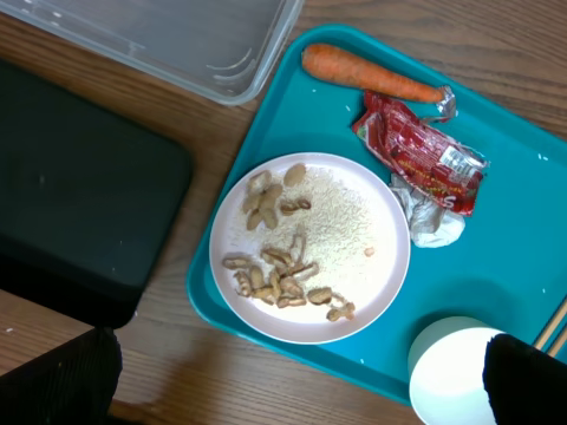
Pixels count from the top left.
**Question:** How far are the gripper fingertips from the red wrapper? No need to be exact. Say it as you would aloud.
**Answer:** Twenty-nine centimetres.

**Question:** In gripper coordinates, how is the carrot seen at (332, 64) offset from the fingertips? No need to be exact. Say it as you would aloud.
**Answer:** Right: two centimetres, up: four centimetres, forward: twenty-seven centimetres.

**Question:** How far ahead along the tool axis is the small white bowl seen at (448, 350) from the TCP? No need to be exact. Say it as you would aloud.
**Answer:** Twenty-two centimetres.

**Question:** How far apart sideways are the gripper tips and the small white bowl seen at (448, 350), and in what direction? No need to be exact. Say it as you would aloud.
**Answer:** Right: fifteen centimetres.

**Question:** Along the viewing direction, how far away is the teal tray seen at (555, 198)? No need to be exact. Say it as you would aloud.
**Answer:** Thirty-eight centimetres.

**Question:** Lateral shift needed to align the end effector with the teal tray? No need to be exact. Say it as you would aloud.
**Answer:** Right: twenty-five centimetres.

